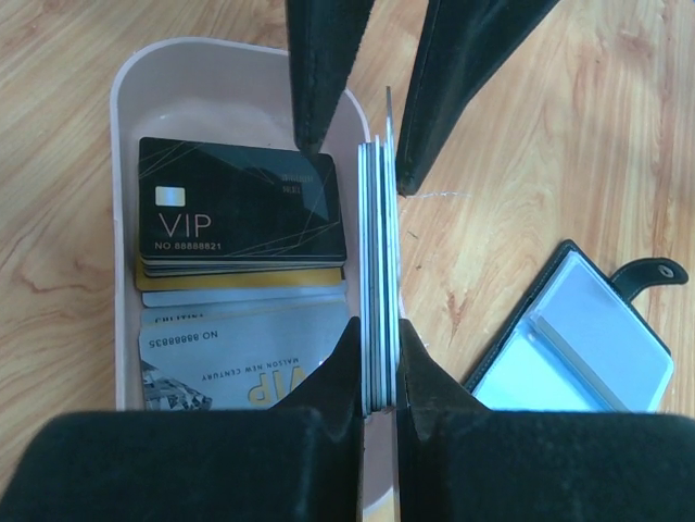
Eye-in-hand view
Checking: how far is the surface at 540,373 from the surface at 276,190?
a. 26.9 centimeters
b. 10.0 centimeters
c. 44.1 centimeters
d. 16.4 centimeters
d. 16.4 centimeters
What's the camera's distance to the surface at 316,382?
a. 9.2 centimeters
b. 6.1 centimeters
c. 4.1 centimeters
a. 9.2 centimeters
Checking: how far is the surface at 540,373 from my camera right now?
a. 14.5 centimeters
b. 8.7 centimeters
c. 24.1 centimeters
c. 24.1 centimeters
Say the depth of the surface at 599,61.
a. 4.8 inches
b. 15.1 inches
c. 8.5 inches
b. 15.1 inches
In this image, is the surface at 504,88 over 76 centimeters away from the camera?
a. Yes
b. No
b. No
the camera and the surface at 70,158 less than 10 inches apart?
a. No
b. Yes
b. Yes
